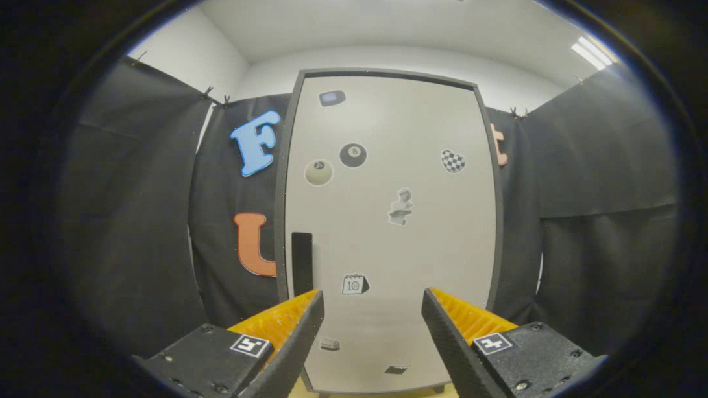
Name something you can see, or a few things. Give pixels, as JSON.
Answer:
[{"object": "shoe cabinet", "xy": [392, 233]}, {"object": "black cloth wall", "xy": [133, 220]}, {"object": "dark vertical handle", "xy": [302, 262]}]

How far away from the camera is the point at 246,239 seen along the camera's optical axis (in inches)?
33.70

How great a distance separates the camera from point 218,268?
31.87 inches

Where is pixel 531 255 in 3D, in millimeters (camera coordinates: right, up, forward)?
(901, -316, 736)

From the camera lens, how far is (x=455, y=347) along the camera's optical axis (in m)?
0.07

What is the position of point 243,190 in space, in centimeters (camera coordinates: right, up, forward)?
(-53.1, 5.0, 90.0)

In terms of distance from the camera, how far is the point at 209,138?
935mm

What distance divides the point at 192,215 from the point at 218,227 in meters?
0.19

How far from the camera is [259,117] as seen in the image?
0.96 m

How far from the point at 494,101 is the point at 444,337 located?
1.62 meters

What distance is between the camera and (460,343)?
0.204 feet

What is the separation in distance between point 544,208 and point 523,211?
13.4 centimetres

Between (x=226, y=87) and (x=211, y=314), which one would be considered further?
(x=226, y=87)

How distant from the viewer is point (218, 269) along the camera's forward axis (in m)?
0.81

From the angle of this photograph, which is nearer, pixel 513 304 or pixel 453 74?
pixel 513 304

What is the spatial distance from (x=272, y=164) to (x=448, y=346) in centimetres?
99.5

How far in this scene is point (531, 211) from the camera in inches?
30.40
